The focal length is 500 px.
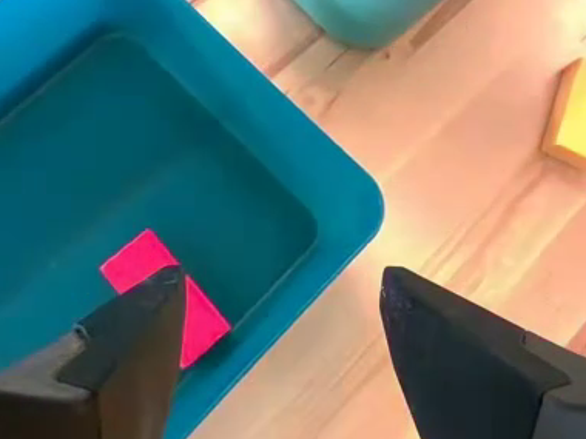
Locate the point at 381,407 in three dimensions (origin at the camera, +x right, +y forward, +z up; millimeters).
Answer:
(46, 268, -98)

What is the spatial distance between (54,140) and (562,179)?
11.49 inches

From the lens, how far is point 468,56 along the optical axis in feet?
1.023

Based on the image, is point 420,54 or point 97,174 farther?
point 420,54

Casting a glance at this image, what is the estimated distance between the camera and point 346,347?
27.0 cm

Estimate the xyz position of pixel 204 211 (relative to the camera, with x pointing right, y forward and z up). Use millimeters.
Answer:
(-48, 266, 4)

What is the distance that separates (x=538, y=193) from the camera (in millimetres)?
305

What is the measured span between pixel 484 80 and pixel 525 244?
0.100m

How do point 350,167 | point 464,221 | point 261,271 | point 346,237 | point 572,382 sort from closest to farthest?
point 572,382 → point 350,167 → point 346,237 → point 261,271 → point 464,221

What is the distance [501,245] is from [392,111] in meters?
0.099

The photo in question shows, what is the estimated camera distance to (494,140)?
30.5cm

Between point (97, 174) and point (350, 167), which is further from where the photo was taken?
point (97, 174)

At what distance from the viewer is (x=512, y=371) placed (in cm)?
6.7

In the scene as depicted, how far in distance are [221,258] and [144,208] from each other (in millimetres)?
49

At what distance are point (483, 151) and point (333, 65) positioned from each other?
0.101 m

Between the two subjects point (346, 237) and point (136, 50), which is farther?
point (136, 50)

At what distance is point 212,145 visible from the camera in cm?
27.2

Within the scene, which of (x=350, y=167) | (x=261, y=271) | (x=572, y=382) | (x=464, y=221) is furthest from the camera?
(x=464, y=221)

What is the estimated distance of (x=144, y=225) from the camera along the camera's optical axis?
259 mm

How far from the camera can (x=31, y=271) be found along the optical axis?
245 millimetres

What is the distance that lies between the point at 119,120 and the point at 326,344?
164 millimetres

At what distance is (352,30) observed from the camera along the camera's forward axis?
0.273 m

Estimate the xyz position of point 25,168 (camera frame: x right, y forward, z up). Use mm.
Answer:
(-142, 251, 27)
